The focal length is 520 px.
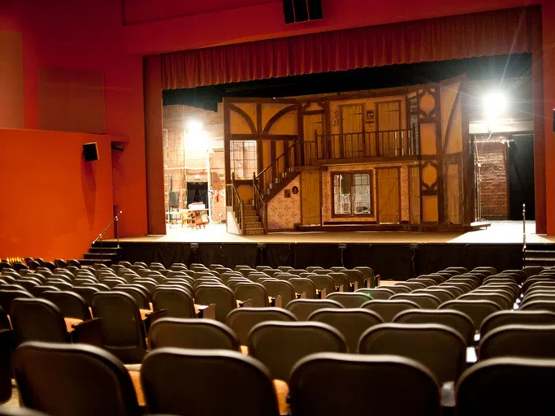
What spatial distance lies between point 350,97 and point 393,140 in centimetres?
220

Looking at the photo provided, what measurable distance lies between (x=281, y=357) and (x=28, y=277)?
493cm

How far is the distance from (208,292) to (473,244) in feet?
26.6

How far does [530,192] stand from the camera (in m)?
19.5

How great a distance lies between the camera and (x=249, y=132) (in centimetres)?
1882

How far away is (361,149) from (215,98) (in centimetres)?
542

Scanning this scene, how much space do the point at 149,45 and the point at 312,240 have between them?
7.48m

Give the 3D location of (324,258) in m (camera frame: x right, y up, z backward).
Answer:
(1.15, -1.24, -12.74)

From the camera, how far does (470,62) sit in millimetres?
14404

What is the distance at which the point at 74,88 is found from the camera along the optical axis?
15.5 metres

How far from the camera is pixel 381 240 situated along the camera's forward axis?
1281cm

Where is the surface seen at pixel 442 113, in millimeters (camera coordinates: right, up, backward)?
(5335, 3061, -16857)

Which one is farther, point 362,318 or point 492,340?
point 362,318

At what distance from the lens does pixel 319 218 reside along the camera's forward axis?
18.6 metres

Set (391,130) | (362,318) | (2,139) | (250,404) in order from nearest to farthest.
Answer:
1. (250,404)
2. (362,318)
3. (2,139)
4. (391,130)

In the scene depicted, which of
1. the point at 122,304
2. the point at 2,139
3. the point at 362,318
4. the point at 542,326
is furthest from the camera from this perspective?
the point at 2,139

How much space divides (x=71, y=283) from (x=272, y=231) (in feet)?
41.3

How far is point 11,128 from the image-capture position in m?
14.1

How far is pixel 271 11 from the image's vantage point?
13.7m

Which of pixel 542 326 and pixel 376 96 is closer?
pixel 542 326

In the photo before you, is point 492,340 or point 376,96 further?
point 376,96

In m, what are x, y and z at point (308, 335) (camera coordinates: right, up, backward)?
(0.14, -0.59, -2.41)

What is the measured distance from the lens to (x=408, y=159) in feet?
56.5
